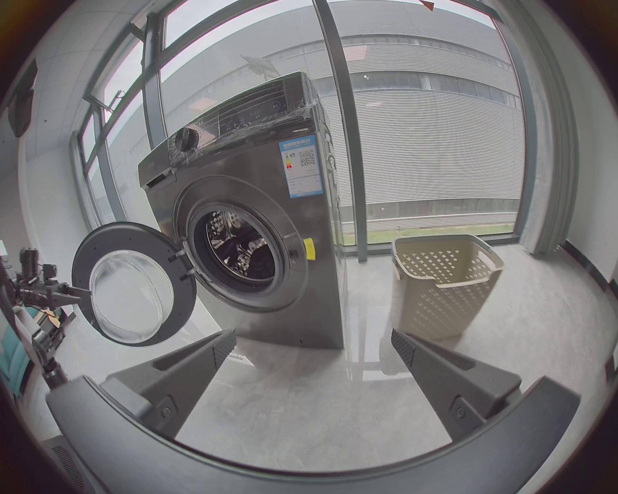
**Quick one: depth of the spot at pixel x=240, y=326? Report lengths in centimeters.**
65.8 centimeters or so.

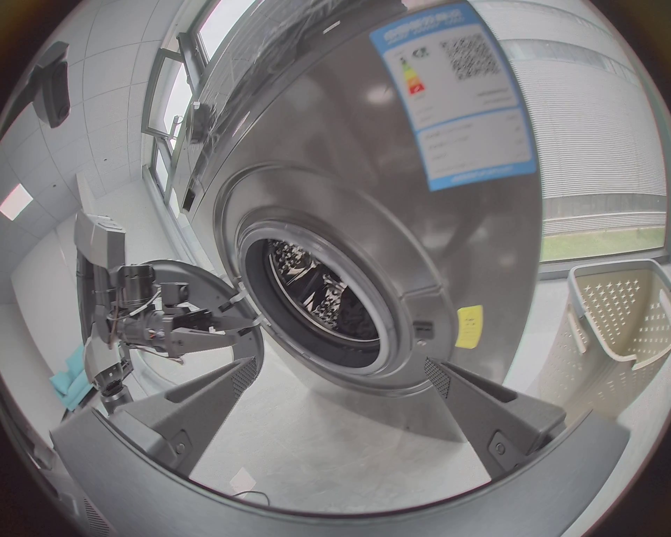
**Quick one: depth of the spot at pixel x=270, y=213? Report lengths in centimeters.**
20.7 centimeters or so.

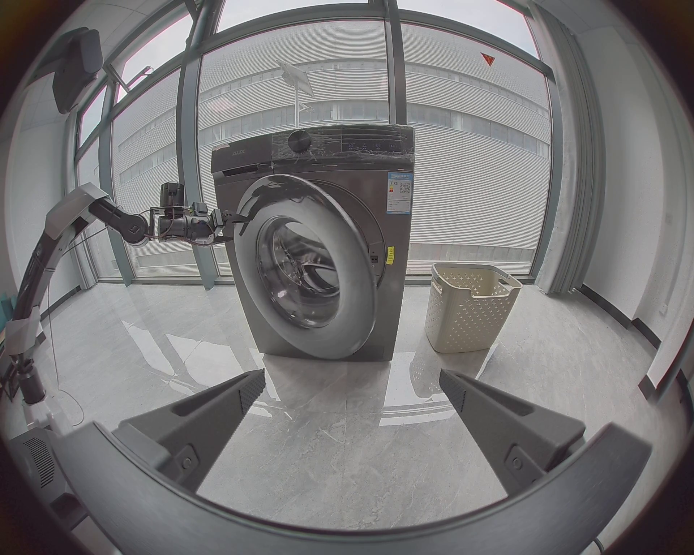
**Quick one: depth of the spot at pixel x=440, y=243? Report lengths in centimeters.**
130.2 centimeters or so.

